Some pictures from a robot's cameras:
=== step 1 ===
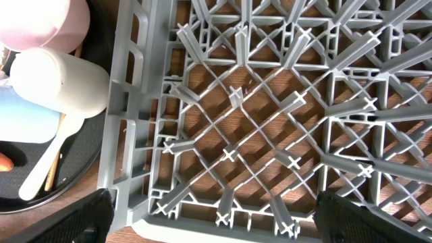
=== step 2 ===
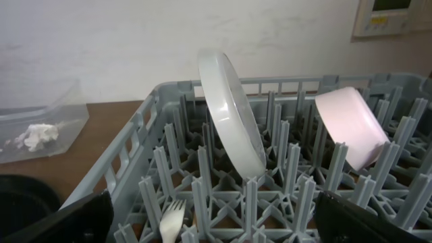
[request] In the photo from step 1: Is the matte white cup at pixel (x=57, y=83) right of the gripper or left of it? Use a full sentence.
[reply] To center on the matte white cup at pixel (x=57, y=83), the arm must translate left.
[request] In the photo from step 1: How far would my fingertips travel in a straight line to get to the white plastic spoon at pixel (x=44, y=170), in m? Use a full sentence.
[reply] The straight-line distance between the gripper tips and the white plastic spoon at pixel (x=44, y=170) is 0.313 m.
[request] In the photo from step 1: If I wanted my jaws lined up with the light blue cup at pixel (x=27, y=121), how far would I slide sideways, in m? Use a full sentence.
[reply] The lateral move that lines the hand up with the light blue cup at pixel (x=27, y=121) is 0.230 m left.
